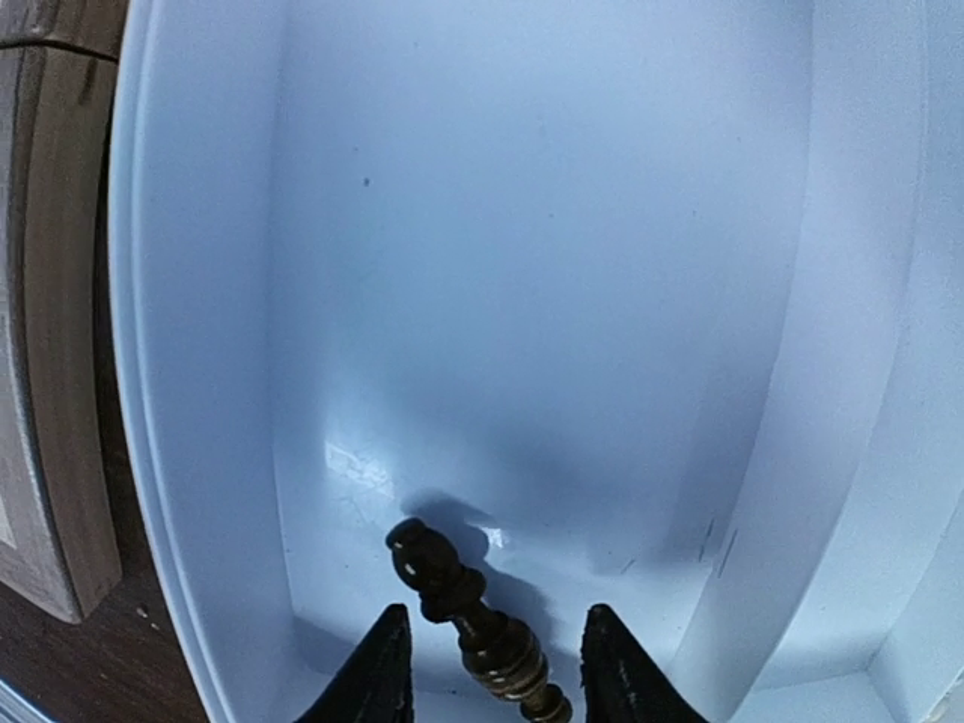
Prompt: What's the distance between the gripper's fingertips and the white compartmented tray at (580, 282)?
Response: 6.9cm

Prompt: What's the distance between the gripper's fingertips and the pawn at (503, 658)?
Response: 0.8cm

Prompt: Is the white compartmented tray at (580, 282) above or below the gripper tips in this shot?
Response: above

